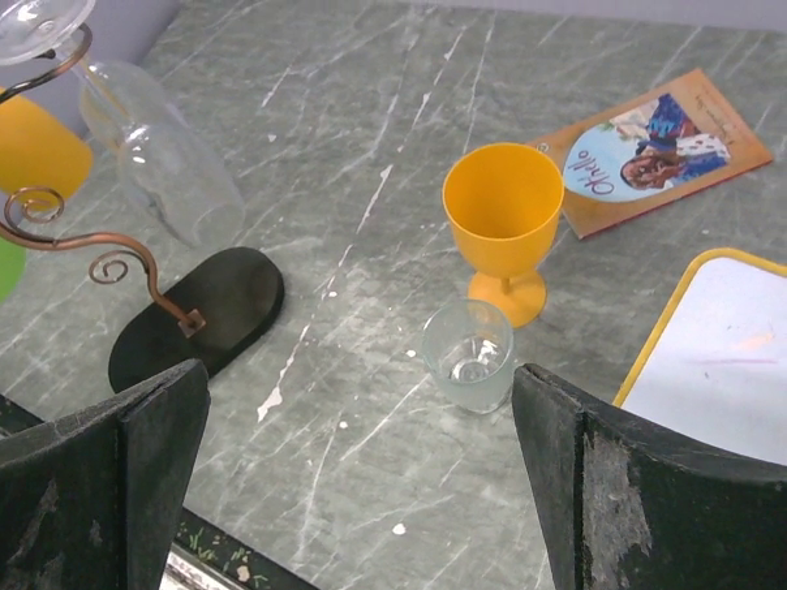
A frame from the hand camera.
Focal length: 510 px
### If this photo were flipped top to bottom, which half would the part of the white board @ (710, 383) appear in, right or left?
right

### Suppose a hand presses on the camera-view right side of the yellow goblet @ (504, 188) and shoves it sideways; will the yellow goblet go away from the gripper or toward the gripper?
toward the gripper

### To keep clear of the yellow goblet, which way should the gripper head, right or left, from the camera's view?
left

